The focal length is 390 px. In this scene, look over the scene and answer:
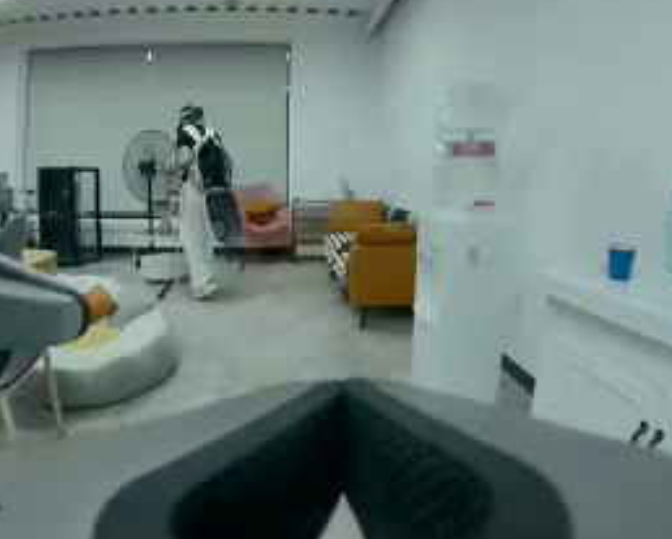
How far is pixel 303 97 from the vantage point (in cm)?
415.7

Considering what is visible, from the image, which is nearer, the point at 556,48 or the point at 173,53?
the point at 556,48

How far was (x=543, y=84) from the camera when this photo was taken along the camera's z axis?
144.1 centimetres

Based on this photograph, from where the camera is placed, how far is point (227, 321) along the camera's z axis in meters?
2.610

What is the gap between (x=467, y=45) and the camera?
2069 millimetres

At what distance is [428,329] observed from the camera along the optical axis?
60.89 inches

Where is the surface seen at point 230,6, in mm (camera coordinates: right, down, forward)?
(-1227, -2927, 3721)

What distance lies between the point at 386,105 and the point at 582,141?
3.014 m

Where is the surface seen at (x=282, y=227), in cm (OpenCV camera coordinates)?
(-56.3, -42.8, 411.0)

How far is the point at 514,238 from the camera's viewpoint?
1813 mm

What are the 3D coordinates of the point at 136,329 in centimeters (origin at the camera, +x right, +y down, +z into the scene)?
(-100.9, 33.3, 192.2)

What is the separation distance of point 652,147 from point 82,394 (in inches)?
90.44

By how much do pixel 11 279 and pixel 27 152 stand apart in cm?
550.0

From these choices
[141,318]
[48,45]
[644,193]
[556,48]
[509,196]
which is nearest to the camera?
[644,193]

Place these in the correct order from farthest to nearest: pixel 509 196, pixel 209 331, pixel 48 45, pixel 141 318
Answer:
pixel 48 45, pixel 209 331, pixel 141 318, pixel 509 196

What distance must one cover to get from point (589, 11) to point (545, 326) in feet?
3.817

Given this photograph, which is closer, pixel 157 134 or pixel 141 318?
pixel 141 318

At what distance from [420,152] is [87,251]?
352.6 cm

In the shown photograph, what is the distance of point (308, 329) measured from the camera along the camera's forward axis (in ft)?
8.354

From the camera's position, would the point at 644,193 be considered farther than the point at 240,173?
No

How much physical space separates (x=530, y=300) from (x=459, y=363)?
51.7 centimetres

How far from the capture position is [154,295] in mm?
2986

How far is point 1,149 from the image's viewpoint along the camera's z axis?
3.962 m
